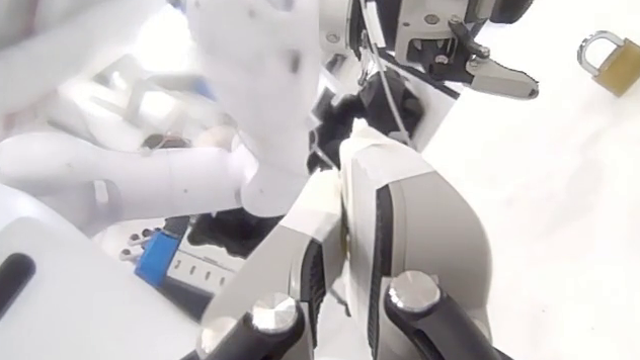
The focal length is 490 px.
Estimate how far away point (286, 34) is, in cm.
39.6
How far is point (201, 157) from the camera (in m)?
0.626
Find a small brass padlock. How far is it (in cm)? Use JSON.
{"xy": [626, 64], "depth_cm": 42.8}
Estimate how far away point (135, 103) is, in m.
5.300
